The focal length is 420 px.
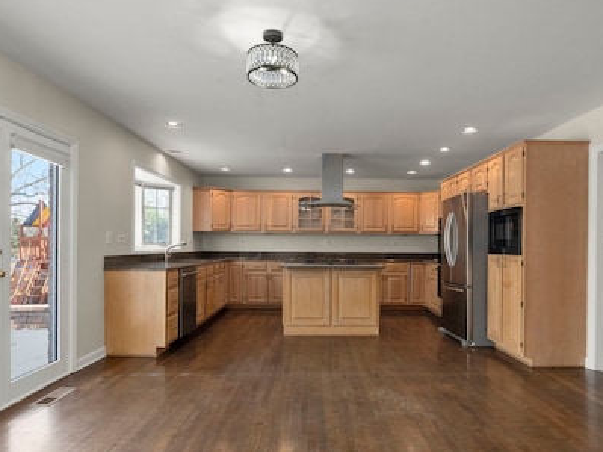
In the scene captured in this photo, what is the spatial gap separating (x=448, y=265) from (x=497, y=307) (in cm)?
94

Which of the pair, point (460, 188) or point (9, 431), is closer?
point (9, 431)

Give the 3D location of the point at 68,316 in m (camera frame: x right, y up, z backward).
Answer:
(-2.08, -0.82, -3.83)

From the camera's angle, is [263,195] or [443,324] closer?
[443,324]

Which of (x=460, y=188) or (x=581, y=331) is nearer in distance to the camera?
(x=581, y=331)

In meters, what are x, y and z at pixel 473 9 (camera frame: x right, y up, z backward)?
(0.97, 1.20, -2.31)

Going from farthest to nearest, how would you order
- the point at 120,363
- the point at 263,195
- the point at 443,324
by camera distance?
the point at 263,195 → the point at 443,324 → the point at 120,363

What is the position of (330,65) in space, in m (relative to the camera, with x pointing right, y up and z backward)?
(0.22, 1.17, -3.09)

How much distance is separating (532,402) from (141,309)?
3.77 meters

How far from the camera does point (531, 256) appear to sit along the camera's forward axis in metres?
3.94

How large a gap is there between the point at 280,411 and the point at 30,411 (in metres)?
1.73

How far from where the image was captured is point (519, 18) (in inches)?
93.7

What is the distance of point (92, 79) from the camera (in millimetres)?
3449

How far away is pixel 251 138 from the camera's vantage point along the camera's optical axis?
17.1 ft

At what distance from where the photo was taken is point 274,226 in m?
7.87

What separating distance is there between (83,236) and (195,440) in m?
2.44

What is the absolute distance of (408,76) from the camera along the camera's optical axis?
3.26 meters

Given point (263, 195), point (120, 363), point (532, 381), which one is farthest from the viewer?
point (263, 195)

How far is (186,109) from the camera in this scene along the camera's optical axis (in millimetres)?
4151

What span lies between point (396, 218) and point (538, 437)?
217 inches

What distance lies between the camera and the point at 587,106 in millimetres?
3826

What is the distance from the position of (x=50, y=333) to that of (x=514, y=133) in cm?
524

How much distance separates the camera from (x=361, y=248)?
8109 millimetres
